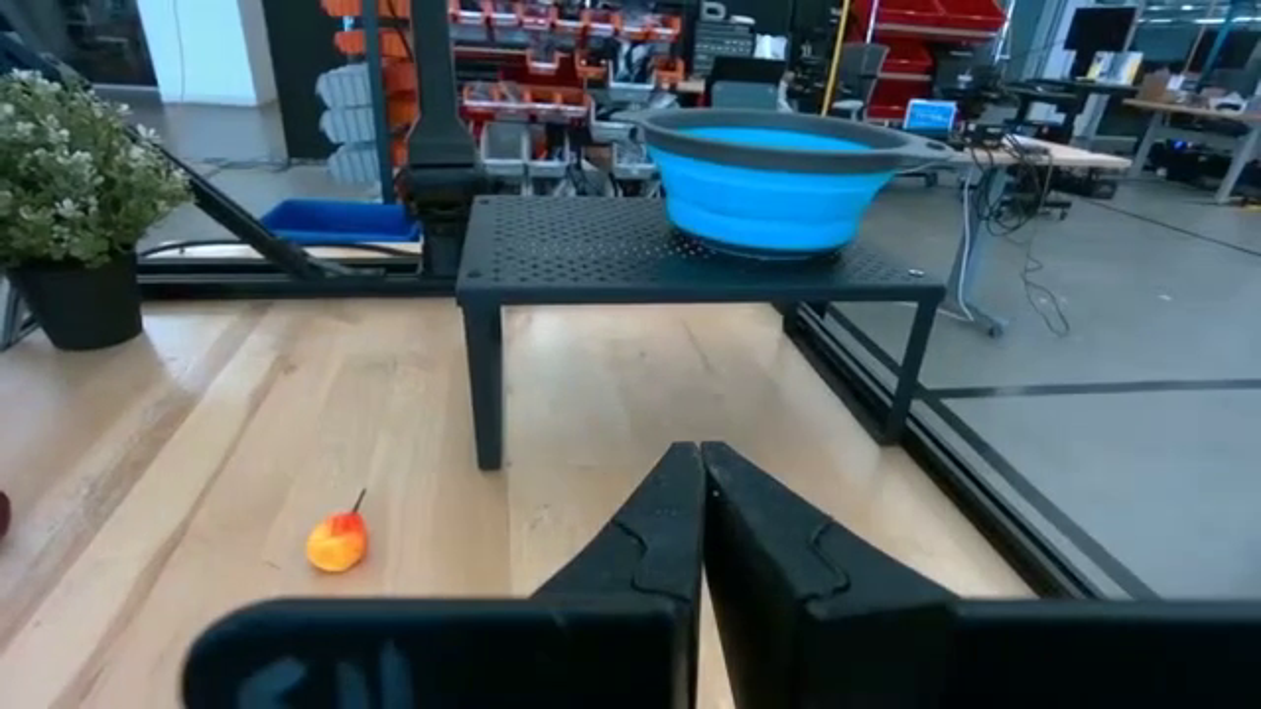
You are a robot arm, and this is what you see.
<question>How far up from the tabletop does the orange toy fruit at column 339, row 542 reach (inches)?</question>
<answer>0.9</answer>
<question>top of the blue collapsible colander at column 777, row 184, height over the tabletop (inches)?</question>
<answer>8.6</answer>
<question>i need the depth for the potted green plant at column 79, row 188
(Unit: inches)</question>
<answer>18.3</answer>
